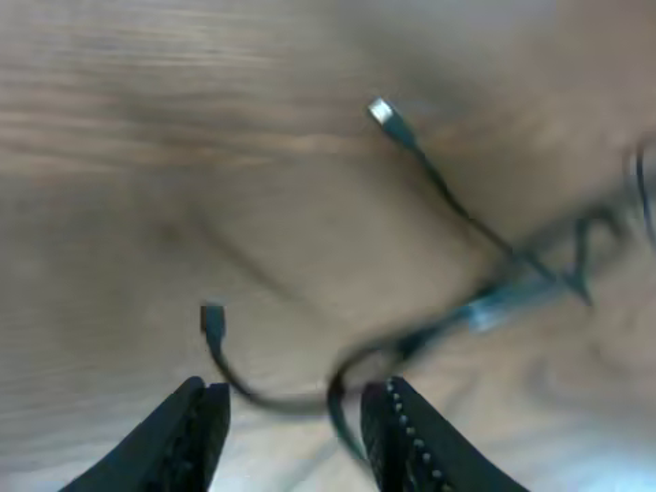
Query: Who's closer to the camera, the surface at (99, 25) or the surface at (304, 62)?
Result: The surface at (99, 25), by the look of it.
Query: Who's closer to the camera, the surface at (19, 439) or the surface at (354, 215)?
Result: The surface at (19, 439), by the look of it.
Query: Who's closer to the camera, the surface at (511, 308) or the surface at (350, 390)?
Result: The surface at (350, 390), by the look of it.
Query: From the camera's point of view, is the surface at (547, 304) more than 80 centimetres away?
Result: Nope.
Query: Q: distance between the surface at (304, 62) and the surface at (354, 215)? Round it.
Result: They're about 13 centimetres apart.
Query: How far is the surface at (350, 390) located from the surface at (99, 25)? Round it.
Result: Roughly 30 centimetres.
